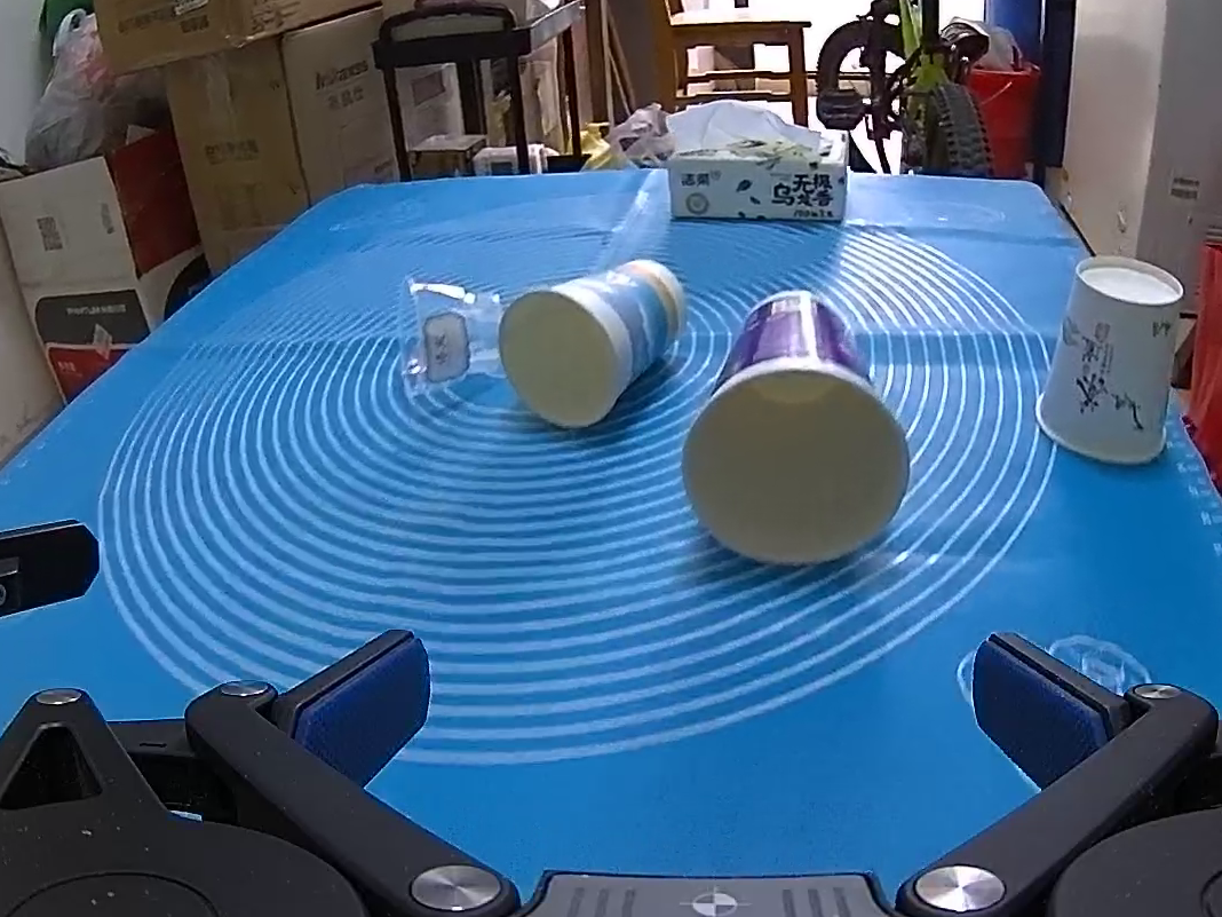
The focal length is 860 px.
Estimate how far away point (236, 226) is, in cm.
100.4
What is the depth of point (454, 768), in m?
0.250
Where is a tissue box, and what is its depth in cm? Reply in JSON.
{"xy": [713, 184], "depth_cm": 61.8}
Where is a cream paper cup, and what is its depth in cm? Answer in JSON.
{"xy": [795, 452], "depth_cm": 29.9}
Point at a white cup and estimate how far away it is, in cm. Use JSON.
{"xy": [1101, 406], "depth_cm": 35.7}
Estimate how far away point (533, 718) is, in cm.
26.8
